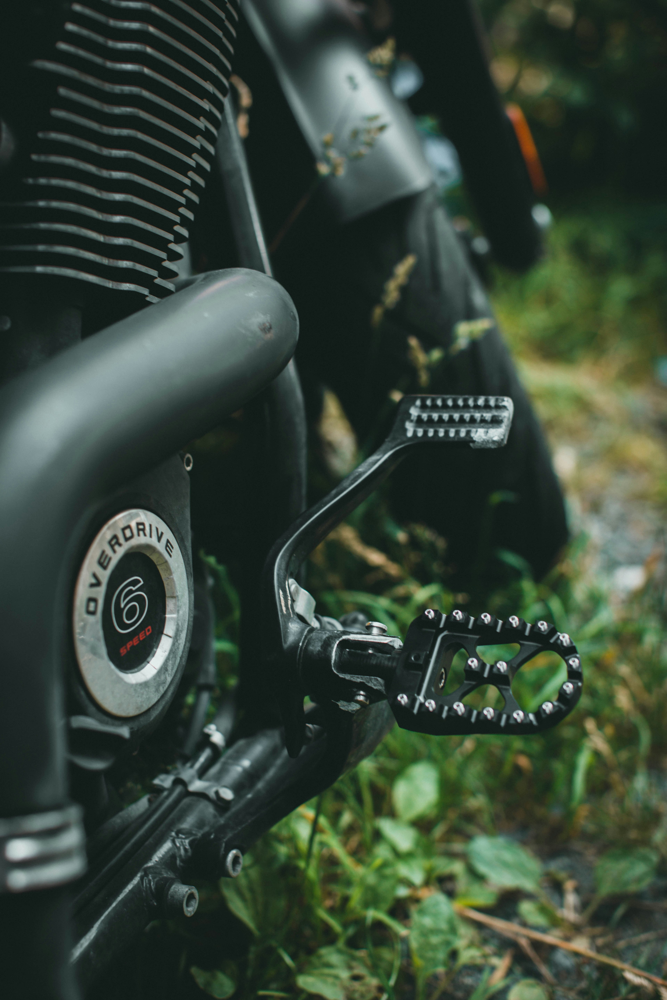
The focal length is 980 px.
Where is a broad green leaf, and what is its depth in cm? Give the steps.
Position in the image: (433, 934)
Endpoints: (422, 981), (439, 892)
Apparent span = √((439 - 422)² + (981 - 892)²) = 91 px
True span ≈ 5.7 cm
Distance from the camera = focal length · true span / apparent span = 980 · 5.7 / 91 = 61.4 cm
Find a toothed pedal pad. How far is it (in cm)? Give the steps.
Position in the image: (470, 635)
Endpoints: (392, 681), (580, 671)
Apparent span = √((580 - 392)² + (681 - 671)²) = 188 px
True span ≈ 8.2 cm
Distance from the camera = focal length · true span / apparent span = 980 · 8.2 / 188 = 42.7 cm
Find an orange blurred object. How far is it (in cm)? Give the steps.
Position in the image: (527, 148)
Endpoints: (512, 104), (543, 193)
Apparent span = √((543 - 512)² + (193 - 104)²) = 94 px
True span ≈ 9.3 cm
Distance from the camera = focal length · true span / apparent span = 980 · 9.3 / 94 = 97.0 cm
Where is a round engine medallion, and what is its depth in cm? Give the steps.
Position in the image: (130, 613)
Endpoints: (122, 717), (138, 509)
Apparent span = √((138 - 122)² + (717 - 509)²) = 209 px
True span ≈ 9.3 cm
Distance from the camera = focal length · true span / apparent span = 980 · 9.3 / 209 = 43.6 cm
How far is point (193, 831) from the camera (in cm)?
50.8
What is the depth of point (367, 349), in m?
0.762
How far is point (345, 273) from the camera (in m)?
0.725
